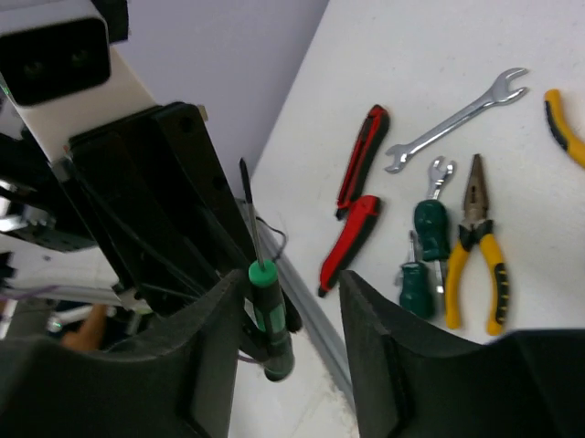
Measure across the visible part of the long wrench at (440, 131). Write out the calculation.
Physical size ≈ 15.4 cm
Opposite edges: (384, 169), (509, 86)
Size in pixels = √((509 − 384)² + (169 − 86)²) = 150 px
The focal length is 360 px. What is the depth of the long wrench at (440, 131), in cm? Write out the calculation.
Distance from the camera = focal length × physical size ÷ size in pixels = 360 × 15.4 ÷ 150 = 37.0 cm
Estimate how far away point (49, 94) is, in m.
0.155
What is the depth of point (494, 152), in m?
0.333
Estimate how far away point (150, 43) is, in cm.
64.1
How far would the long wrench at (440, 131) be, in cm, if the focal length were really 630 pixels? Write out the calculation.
Distance from the camera = focal length × physical size ÷ size in pixels = 630 × 15.4 ÷ 150 = 64.7 cm
